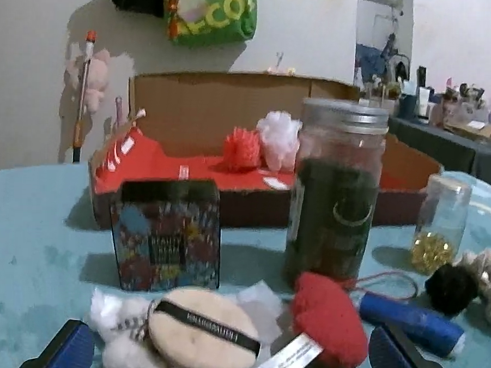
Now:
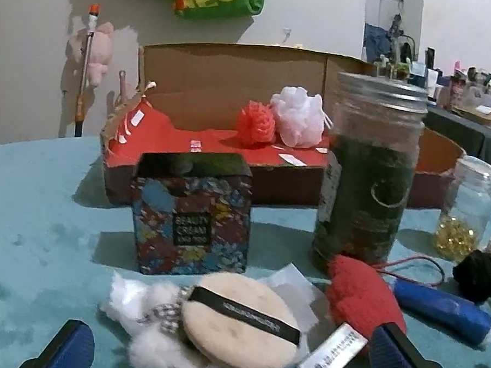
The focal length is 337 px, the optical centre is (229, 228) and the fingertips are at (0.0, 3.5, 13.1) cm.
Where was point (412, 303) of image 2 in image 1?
[378, 316]
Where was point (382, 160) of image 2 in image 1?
[343, 180]
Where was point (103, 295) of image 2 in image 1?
[86, 308]
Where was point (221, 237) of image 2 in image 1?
[194, 256]
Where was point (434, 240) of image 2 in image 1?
[410, 255]
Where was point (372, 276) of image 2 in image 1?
[334, 290]
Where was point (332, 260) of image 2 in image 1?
[298, 277]
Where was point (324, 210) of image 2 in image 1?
[292, 230]
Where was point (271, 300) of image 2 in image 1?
[234, 313]
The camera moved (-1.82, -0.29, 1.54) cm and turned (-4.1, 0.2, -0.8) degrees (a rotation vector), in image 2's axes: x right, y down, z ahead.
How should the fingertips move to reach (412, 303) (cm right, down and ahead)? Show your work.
Match in image 1: (378, 316)
Lens distortion: too large to triangulate
Estimated depth ≈ 17.9 cm
Right of the camera ≈ 11.1 cm
Down from the camera ≈ 4.5 cm
Offset = (right, down, depth) − fingertips = (11.1, 4.5, 17.9) − (0.0, 3.5, 13.1) = (11.1, 1.0, 4.8) cm
Between the fingers? no
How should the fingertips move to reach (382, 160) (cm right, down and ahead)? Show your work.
Match in image 1: (343, 180)
Lens distortion: too large to triangulate
Estimated depth ≈ 16.8 cm
Right of the camera ≈ 8.3 cm
Down from the camera ≈ -3.7 cm
Offset = (right, down, depth) − fingertips = (8.3, -3.7, 16.8) − (0.0, 3.5, 13.1) = (8.3, -7.2, 3.7) cm
Between the fingers? no
